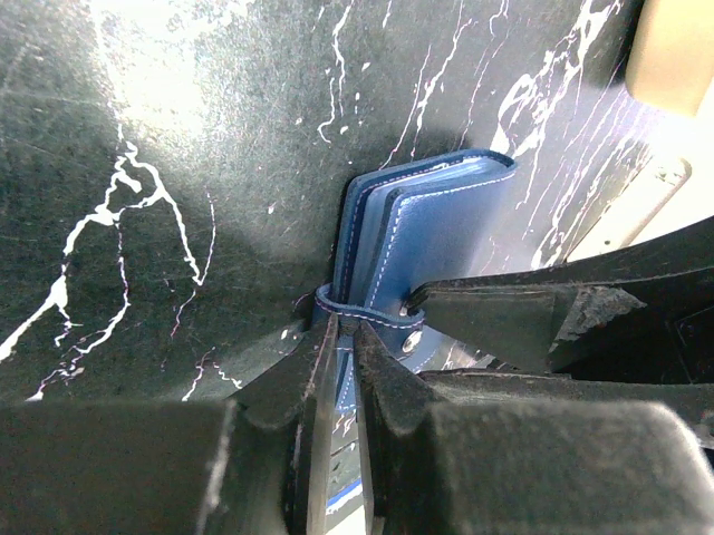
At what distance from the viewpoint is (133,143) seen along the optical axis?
0.271ft

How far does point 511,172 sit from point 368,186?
0.179ft

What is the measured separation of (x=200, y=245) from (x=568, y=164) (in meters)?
0.233

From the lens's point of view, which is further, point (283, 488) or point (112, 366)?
point (112, 366)

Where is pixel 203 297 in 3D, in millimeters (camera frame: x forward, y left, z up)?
(117, 39, -7)

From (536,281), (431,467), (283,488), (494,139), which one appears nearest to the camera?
(431,467)

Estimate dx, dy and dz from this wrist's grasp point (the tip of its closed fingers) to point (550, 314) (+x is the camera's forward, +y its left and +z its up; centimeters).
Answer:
(0.0, -7.1, 0.4)

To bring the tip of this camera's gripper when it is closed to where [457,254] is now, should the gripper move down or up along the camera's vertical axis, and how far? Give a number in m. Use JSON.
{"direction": "up", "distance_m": 0.025}

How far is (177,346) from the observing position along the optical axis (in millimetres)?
120

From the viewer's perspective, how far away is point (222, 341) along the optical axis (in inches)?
5.20

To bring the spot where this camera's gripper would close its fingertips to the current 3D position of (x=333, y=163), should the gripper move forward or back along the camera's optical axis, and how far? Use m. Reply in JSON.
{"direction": "back", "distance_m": 0.027}

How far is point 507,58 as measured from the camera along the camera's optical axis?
0.153 metres

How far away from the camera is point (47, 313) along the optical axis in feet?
0.293

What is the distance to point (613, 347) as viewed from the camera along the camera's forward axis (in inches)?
6.31

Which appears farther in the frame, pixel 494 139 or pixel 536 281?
pixel 494 139

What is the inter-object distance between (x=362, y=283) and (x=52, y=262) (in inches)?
3.49

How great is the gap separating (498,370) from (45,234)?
0.398 feet

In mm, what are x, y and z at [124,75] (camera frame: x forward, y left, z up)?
(75, 39, 34)

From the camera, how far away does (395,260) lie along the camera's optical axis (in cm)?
14.0

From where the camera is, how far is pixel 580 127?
0.789ft

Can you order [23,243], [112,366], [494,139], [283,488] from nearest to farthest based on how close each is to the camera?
[283,488], [23,243], [112,366], [494,139]

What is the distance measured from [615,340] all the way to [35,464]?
174 mm

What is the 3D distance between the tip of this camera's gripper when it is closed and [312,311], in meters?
0.014

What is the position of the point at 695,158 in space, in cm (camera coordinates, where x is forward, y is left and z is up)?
(40.8, -32.8, 10.6)

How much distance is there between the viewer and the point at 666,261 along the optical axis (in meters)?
0.138

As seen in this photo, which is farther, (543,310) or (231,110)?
(543,310)
